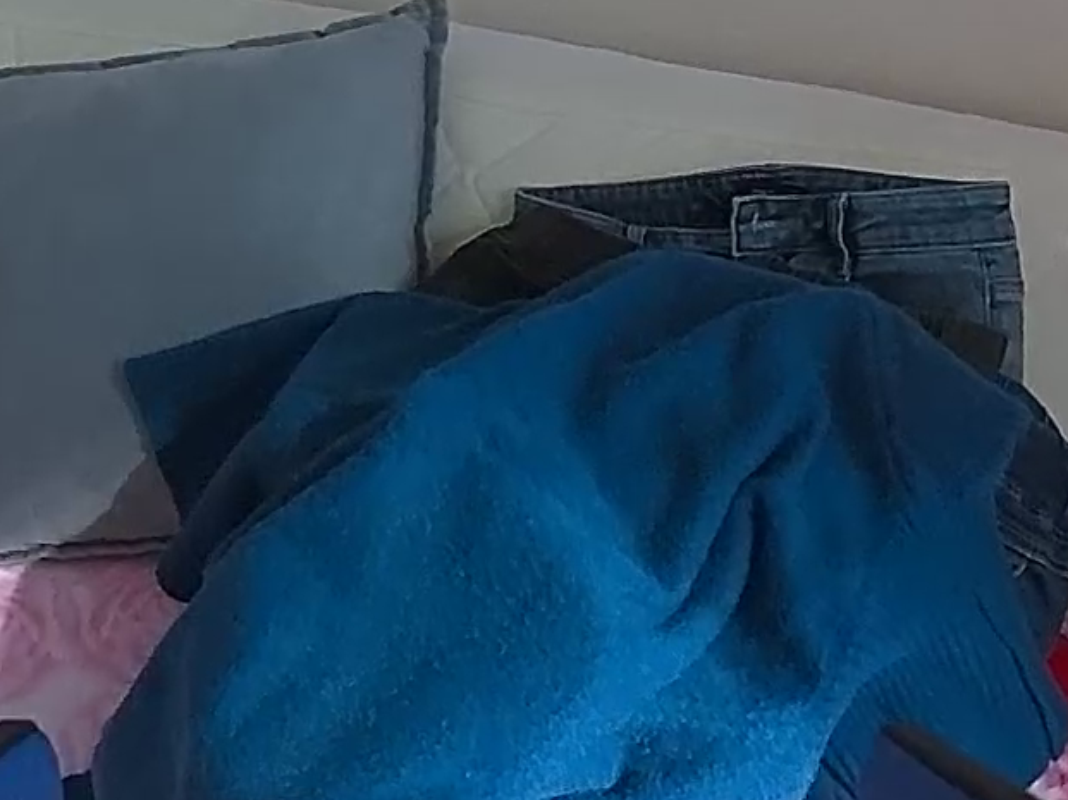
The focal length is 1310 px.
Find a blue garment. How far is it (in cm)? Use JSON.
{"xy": [537, 587], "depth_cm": 55.6}
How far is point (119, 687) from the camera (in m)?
0.788
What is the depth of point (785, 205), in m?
0.796
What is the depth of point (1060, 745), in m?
0.640
